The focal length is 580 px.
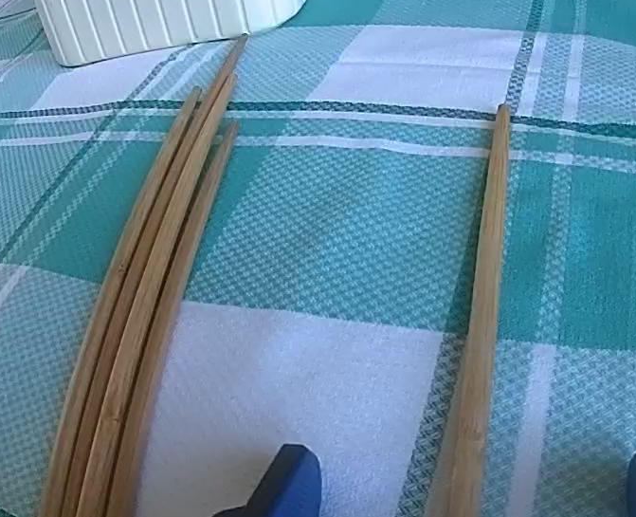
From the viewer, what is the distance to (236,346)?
152 millimetres

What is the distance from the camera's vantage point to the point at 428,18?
26.6cm

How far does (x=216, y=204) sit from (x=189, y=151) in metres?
0.031

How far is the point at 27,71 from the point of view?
0.334m

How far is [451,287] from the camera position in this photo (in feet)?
0.491

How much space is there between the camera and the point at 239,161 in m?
0.210

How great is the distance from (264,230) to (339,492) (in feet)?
0.293

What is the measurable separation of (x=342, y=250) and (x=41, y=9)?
0.258 m

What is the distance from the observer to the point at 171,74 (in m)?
0.271

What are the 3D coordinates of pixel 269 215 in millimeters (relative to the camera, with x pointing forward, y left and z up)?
(187, 16, 14)

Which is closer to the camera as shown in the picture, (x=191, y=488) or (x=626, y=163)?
(x=191, y=488)

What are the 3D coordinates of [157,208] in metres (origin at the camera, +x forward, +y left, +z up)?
(0.194, 0.055, 0.017)

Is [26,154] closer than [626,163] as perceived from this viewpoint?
No

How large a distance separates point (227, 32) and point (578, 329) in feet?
0.764

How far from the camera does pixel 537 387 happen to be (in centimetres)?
12.5

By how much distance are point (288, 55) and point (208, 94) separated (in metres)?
0.046

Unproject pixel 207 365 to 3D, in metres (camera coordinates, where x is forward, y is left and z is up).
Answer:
(0.150, 0.030, -0.027)

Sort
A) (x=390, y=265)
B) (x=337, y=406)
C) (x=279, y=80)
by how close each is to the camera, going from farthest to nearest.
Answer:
(x=279, y=80), (x=390, y=265), (x=337, y=406)

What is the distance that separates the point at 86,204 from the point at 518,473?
177 mm

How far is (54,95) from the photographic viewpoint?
0.294 metres

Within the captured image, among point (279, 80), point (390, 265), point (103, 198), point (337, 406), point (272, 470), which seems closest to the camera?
point (272, 470)

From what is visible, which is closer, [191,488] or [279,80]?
[191,488]

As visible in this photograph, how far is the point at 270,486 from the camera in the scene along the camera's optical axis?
0.101 metres
